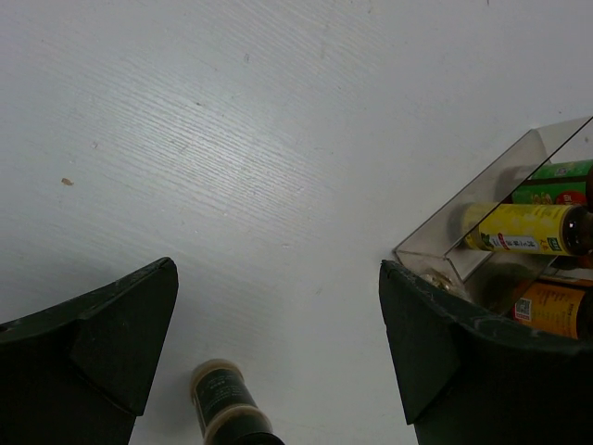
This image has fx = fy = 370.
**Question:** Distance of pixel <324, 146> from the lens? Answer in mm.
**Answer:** 297

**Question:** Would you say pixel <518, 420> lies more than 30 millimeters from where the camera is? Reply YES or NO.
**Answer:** YES

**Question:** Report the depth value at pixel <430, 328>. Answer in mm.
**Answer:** 93

